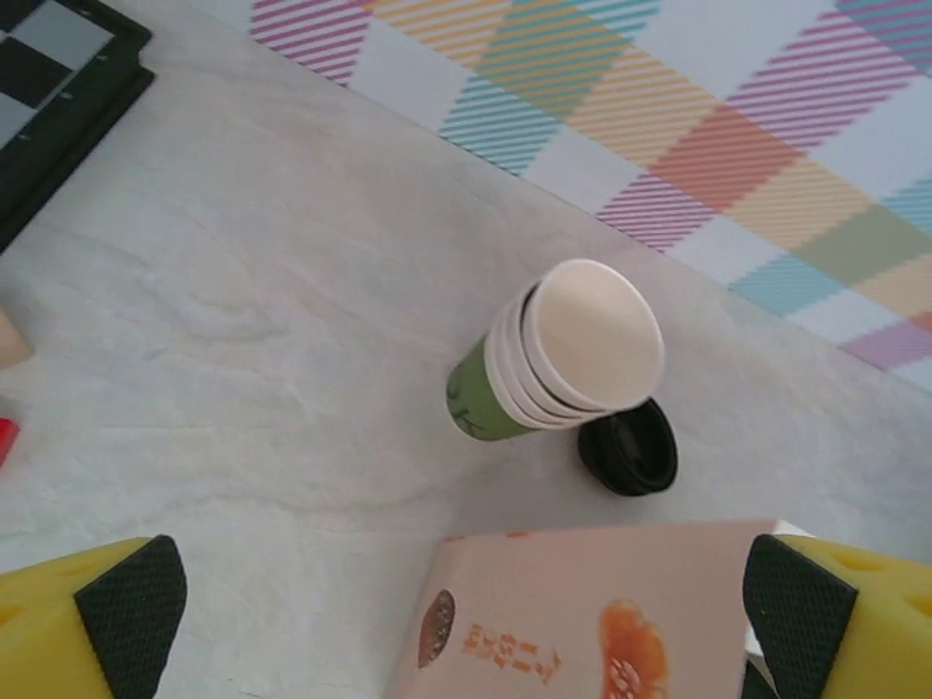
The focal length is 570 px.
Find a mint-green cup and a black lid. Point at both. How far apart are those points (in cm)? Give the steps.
Mint-green cup: pixel (474, 407), depth ≈ 38.1 cm
Black lid: pixel (626, 447), depth ≈ 46.6 cm
Gap across the image ≈ 13.4 cm
Depth gap = 46.6 - 38.1 = 8.5 cm
Distance = √(gap across the image² + depth gap²) = √(13.4² + 8.5²) = 15.9 cm
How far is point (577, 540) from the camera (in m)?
0.260
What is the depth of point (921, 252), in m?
0.521
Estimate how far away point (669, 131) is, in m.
0.467
